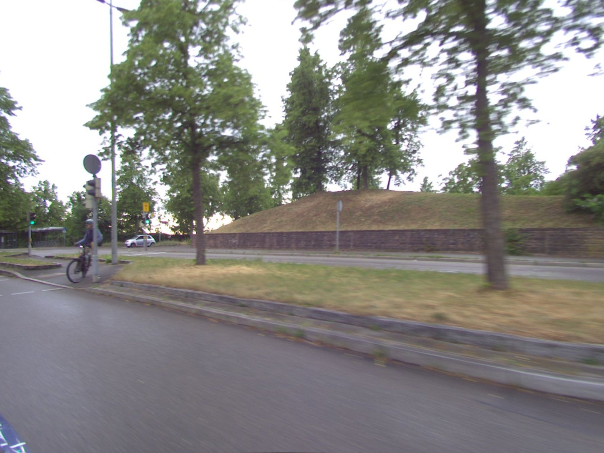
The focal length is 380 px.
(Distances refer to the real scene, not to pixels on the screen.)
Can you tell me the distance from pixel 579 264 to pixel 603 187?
5588 mm

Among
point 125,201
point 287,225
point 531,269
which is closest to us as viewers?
point 531,269

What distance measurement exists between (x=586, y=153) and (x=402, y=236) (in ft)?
29.3

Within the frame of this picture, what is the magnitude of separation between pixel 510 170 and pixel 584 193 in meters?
14.6

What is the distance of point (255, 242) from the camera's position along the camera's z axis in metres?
27.8

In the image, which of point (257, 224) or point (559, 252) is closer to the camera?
point (559, 252)

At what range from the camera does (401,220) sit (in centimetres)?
2437

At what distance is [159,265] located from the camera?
45.6 feet

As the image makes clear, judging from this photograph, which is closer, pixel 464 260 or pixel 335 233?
pixel 464 260

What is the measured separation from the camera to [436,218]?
22.8 metres

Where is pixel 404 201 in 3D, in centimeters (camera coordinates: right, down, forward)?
(725, -177, 2714)

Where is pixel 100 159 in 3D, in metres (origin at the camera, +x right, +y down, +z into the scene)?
(-6.25, -2.04, 11.42)

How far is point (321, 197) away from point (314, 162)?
9.75ft

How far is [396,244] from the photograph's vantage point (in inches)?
852

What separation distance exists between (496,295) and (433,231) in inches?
594

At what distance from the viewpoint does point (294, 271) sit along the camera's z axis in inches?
425

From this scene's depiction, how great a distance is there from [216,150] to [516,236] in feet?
47.8

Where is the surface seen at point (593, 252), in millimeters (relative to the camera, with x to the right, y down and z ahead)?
(12181, 1053, 16331)

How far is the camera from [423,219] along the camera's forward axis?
916 inches

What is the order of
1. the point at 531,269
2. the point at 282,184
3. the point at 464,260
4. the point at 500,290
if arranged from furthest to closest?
the point at 464,260 → the point at 531,269 → the point at 282,184 → the point at 500,290

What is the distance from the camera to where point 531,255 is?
1740 cm

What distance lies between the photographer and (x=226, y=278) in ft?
30.1

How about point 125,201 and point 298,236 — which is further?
point 125,201
